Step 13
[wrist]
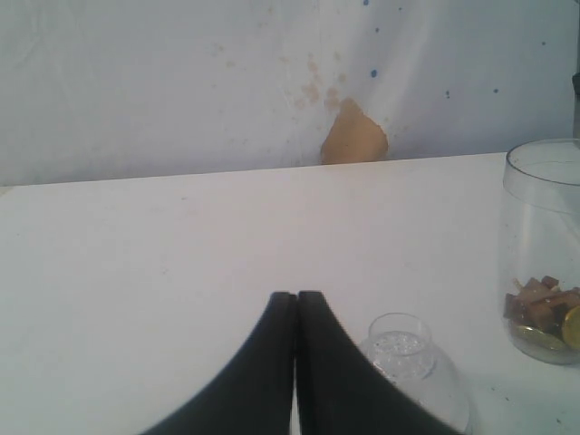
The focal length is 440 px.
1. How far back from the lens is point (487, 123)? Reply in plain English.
It's roughly 67.0 centimeters from the lens.
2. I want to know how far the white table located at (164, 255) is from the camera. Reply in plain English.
Somewhere near 51.5 centimeters.
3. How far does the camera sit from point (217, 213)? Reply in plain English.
That's 59.4 centimeters.
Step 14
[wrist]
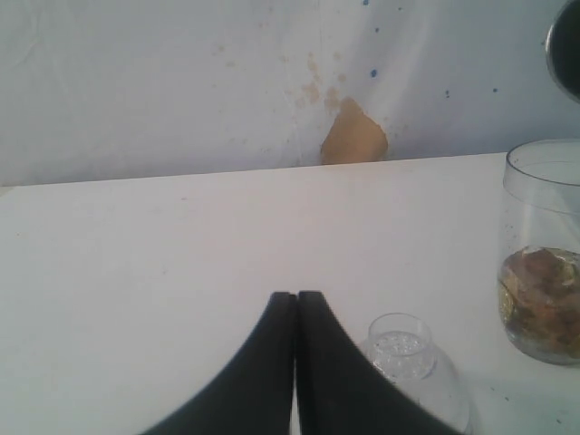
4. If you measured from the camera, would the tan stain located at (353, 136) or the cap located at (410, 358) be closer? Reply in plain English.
The cap sits closer.
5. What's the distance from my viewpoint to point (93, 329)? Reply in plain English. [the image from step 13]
41.5 centimeters or so.
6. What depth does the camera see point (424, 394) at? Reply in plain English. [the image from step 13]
About 28.6 centimeters from the camera.
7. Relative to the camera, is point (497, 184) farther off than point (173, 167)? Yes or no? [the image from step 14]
no
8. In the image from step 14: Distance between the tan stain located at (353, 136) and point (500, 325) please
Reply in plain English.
38.6 centimeters or so.
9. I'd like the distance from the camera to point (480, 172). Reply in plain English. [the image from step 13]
Approximately 62.9 centimeters.
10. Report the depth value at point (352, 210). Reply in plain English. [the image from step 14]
About 56.8 centimeters from the camera.
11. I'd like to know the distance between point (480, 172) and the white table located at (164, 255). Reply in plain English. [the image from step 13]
It comes to 44.0 centimeters.
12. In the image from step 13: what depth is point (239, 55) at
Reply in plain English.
Roughly 63.5 centimeters from the viewpoint.
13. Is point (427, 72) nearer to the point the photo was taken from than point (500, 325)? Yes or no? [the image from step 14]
no
